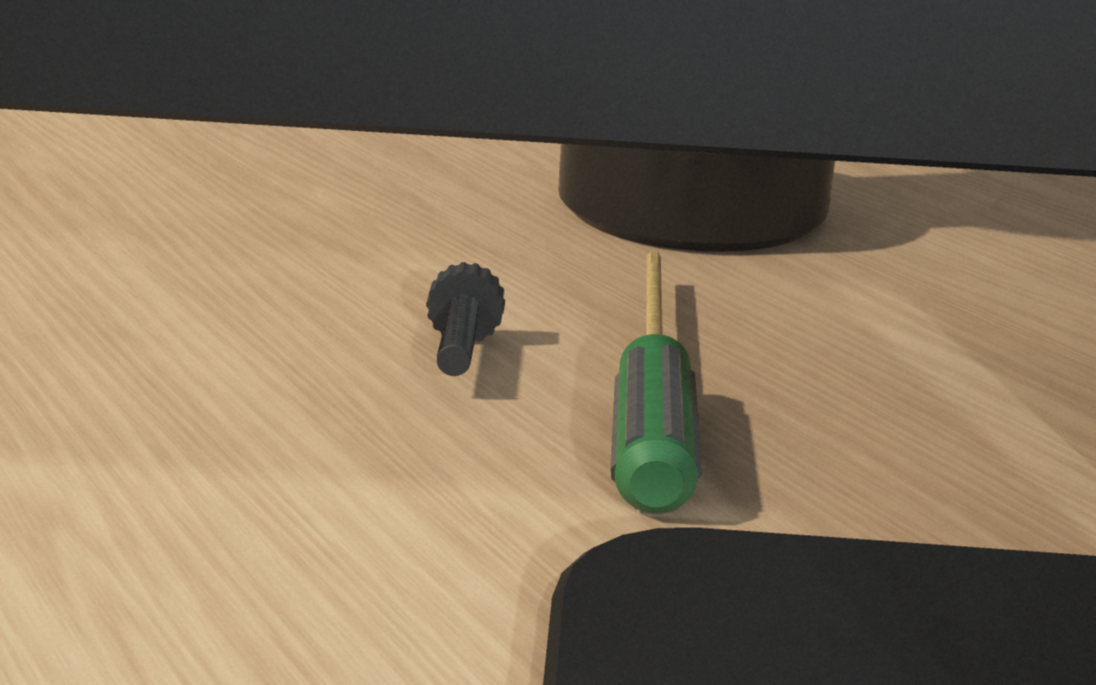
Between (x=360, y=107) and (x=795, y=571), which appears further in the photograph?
(x=795, y=571)

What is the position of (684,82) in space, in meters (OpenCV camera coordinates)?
(0.014, -0.027, 0.155)

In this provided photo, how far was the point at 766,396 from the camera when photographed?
1.153ft

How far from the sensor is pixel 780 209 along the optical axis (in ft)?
1.440

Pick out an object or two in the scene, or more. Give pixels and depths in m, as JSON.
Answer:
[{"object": "screwdriver", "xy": [655, 414], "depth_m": 0.301}]

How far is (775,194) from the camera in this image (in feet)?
1.430

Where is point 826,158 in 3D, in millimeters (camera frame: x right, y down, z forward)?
(29, -19, 158)

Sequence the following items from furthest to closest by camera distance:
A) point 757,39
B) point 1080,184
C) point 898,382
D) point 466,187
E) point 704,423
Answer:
point 1080,184 > point 466,187 > point 898,382 > point 704,423 > point 757,39

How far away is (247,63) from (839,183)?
0.379m

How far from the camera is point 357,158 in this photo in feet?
1.677

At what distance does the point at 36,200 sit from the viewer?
455 millimetres

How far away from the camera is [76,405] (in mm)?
330

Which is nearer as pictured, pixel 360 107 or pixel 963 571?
pixel 360 107

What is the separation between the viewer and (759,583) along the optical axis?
0.258 m

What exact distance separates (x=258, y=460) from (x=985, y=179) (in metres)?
0.313

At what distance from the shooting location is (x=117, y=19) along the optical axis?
0.155 meters

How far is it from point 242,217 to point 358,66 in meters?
0.304
